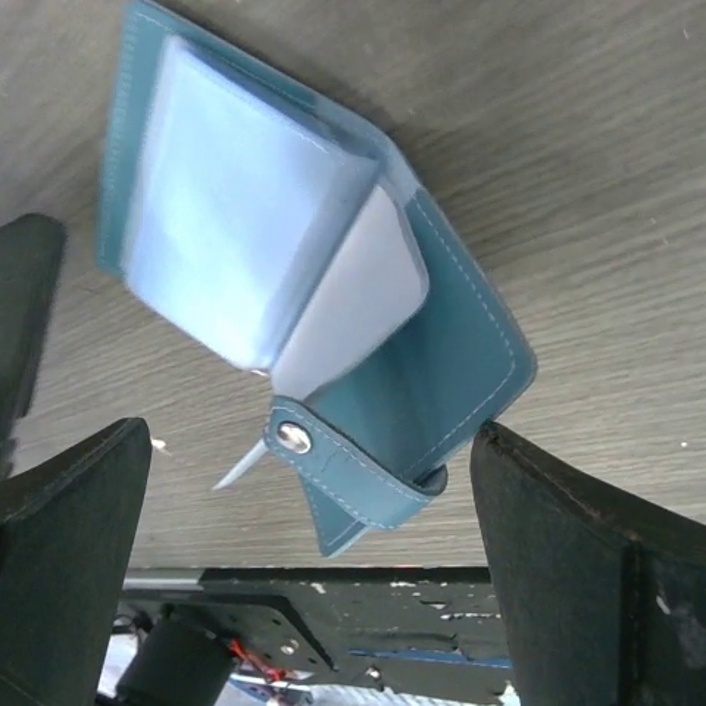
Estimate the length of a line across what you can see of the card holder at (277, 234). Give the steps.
Actual size ~ 15.2 cm
Edge pixels: (124, 37), (437, 492)
Size in the image = sqrt((437 - 124)**2 + (492 - 37)**2) = 552 px
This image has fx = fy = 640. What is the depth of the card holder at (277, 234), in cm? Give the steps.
Depth = focal length * actual size / size in the image = 640 * 15.2 / 552 = 17.6 cm
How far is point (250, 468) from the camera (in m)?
0.309
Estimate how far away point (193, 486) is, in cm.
34.0
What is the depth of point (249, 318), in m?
0.215
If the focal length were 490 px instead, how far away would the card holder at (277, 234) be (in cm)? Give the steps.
Depth = focal length * actual size / size in the image = 490 * 15.2 / 552 = 13.5 cm
